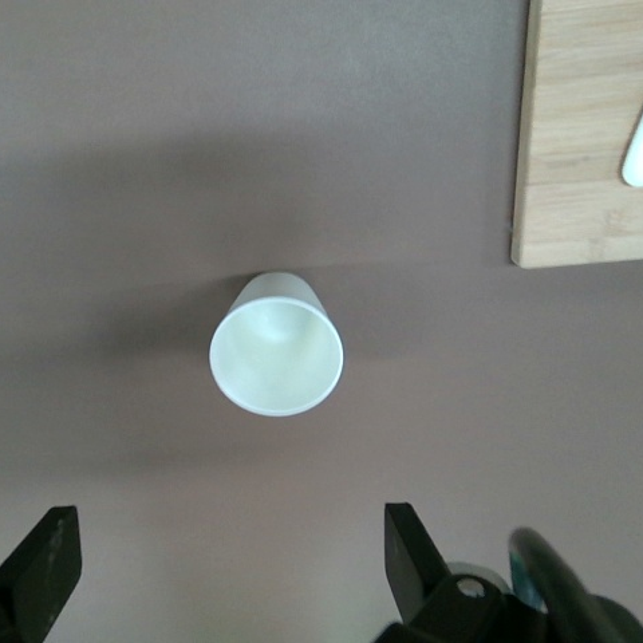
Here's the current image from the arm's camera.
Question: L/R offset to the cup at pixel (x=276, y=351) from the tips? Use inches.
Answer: right 0.8

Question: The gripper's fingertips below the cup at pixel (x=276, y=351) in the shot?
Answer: yes

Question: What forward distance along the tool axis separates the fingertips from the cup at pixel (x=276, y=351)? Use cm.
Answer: 20.6

